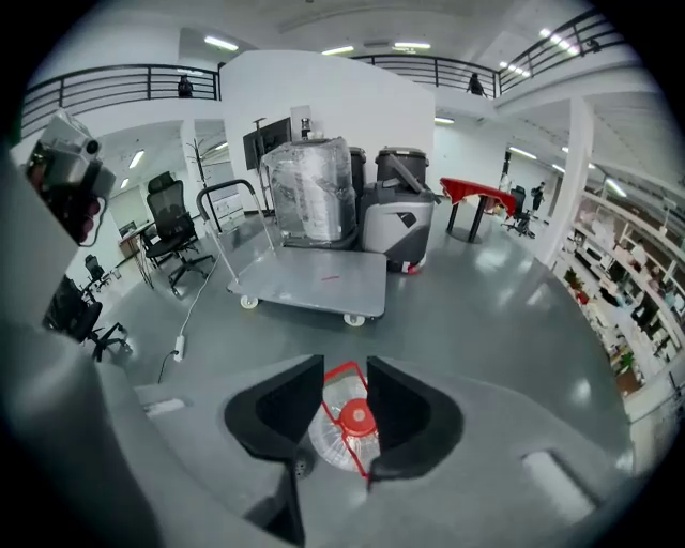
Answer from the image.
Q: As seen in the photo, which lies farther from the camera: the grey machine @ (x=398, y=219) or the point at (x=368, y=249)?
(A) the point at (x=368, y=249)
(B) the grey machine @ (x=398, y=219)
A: A
